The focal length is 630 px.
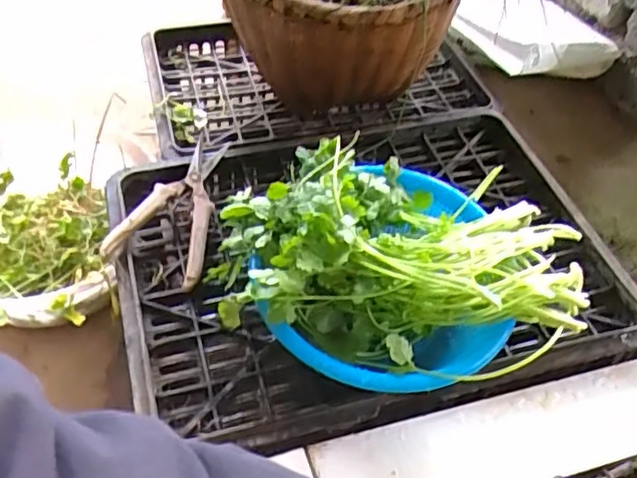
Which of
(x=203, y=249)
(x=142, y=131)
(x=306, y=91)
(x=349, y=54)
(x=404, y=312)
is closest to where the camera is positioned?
(x=404, y=312)

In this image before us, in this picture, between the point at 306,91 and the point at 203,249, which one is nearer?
the point at 203,249

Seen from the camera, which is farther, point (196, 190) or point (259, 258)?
point (196, 190)

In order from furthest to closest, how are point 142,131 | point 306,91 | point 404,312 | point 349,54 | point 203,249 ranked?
point 142,131 > point 306,91 > point 349,54 > point 203,249 > point 404,312

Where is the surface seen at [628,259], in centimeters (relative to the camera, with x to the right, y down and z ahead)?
(35.5, 2.3, 74.0)

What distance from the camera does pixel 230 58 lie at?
2.961ft

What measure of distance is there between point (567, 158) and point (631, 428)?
1.346ft

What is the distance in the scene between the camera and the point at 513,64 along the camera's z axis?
83.8 cm

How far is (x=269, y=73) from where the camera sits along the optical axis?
0.793 meters

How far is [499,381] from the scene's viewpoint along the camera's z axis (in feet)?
1.826

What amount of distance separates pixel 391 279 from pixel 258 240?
114mm

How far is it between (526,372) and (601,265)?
0.150 meters

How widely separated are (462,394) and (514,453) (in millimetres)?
60

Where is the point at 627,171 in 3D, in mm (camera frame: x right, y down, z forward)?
(399, -88, 836)

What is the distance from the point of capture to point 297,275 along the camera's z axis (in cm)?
47.7

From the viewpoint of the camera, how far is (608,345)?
1.869ft

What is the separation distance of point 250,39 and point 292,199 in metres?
0.301

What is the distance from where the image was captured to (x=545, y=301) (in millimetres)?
492

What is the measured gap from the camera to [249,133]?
806 mm

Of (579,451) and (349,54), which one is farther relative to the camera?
(349,54)

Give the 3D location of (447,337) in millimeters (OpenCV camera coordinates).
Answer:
(113, 86, 556)

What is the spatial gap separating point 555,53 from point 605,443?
517 millimetres

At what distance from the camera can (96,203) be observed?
0.870 metres
